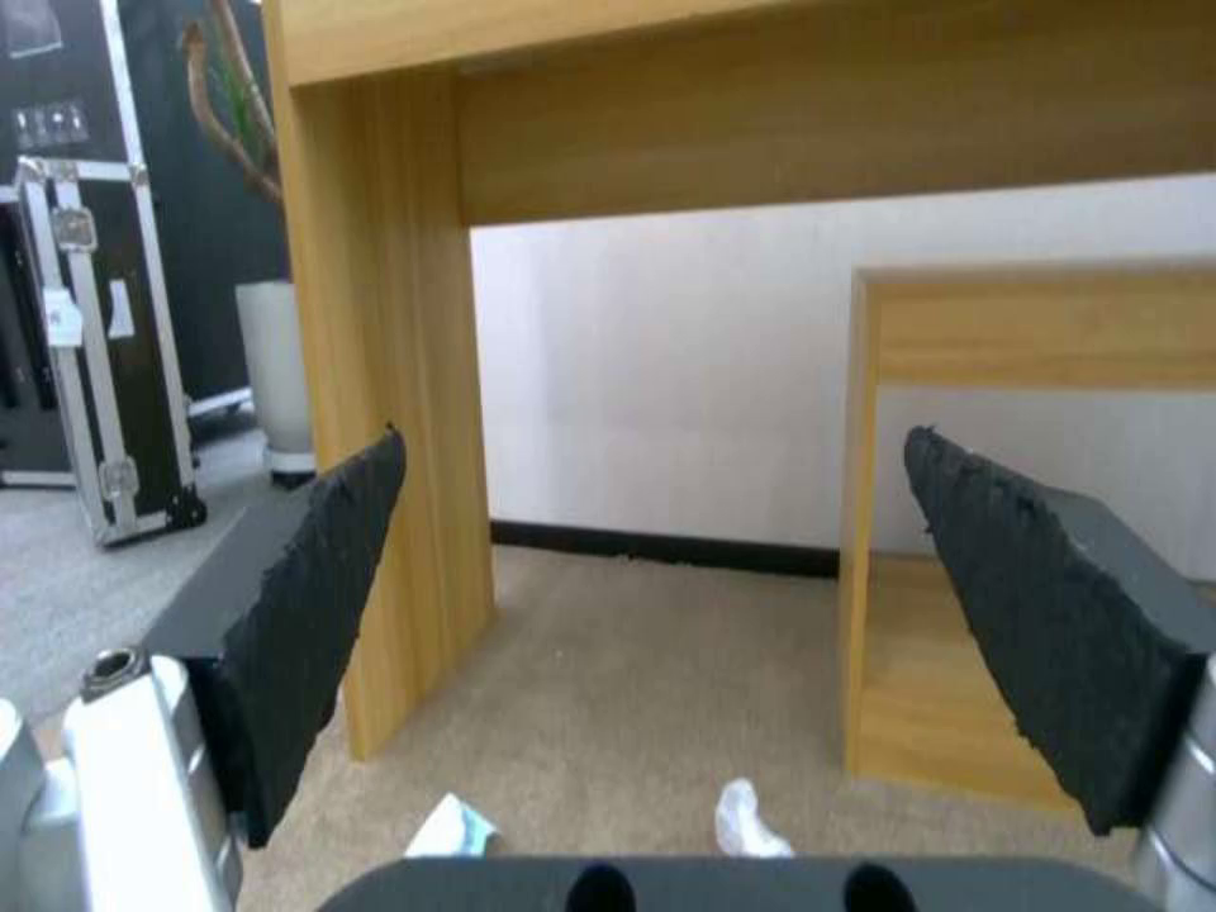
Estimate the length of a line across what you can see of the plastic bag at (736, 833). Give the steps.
True span: about 5.5 cm
Edge pixels: (718, 845), (760, 819)
Span in pixels = sqrt((760 - 718)^2 + (845 - 819)^2) = 49 px
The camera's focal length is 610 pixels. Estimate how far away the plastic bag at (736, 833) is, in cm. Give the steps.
Distance from the camera = focal length * true span / span in pixels = 610 * 5.5 / 49 = 68.5 cm
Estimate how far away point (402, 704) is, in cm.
93.4
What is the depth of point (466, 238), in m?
1.076
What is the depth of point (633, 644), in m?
1.078
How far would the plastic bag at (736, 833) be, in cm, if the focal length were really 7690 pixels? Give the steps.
Distance from the camera = focal length * true span / span in pixels = 7690 * 5.5 / 49 = 863.2 cm
